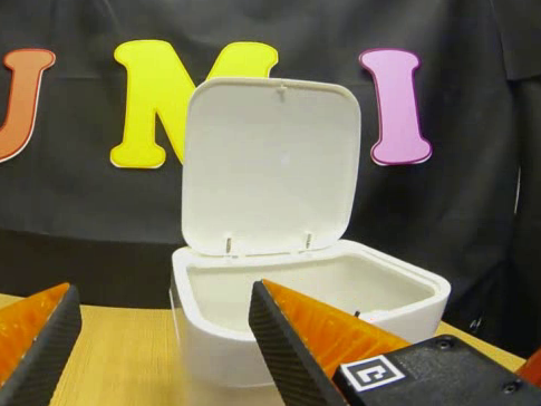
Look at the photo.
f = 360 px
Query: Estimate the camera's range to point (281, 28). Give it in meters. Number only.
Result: 0.698
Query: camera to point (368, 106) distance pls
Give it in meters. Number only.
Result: 0.756
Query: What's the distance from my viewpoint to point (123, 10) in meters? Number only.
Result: 0.591
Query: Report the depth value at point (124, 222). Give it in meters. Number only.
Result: 0.640
